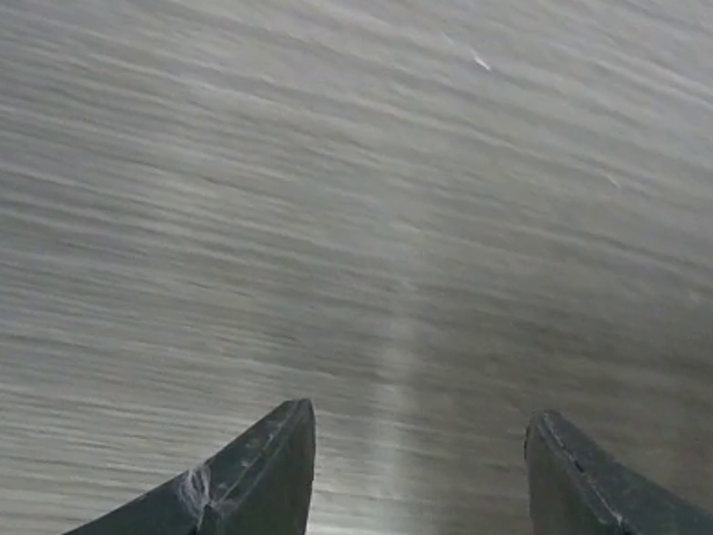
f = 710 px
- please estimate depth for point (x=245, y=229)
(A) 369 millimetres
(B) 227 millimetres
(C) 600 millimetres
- B
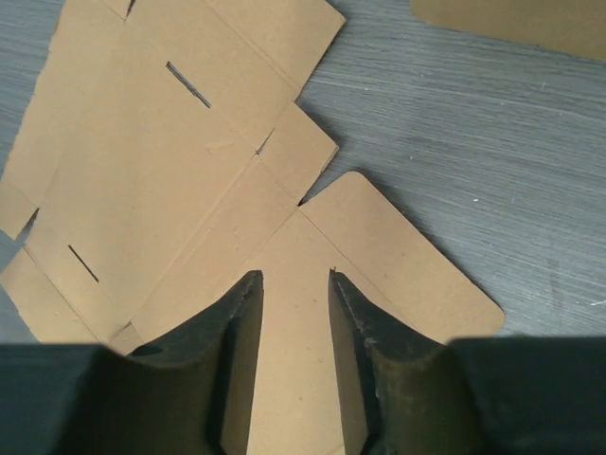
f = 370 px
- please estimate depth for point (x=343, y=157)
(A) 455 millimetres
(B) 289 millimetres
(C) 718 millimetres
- B
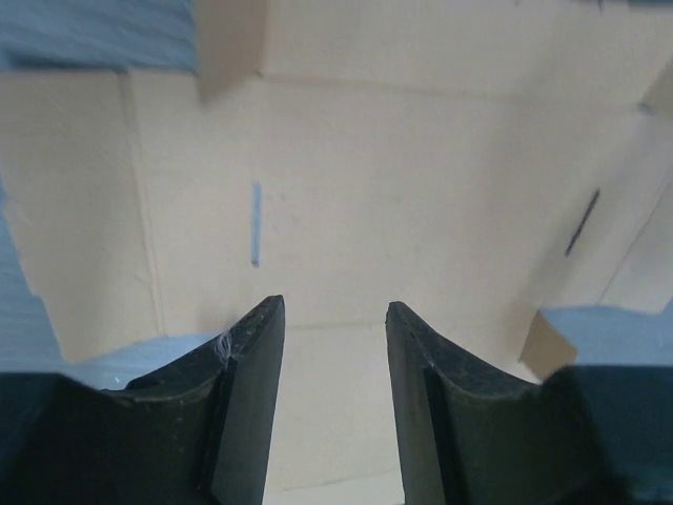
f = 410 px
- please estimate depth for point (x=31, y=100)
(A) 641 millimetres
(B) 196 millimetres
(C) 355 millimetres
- B
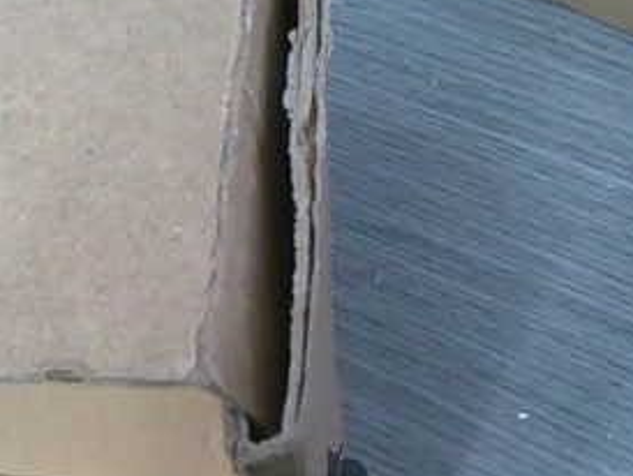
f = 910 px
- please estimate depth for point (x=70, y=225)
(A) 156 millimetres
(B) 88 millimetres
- B
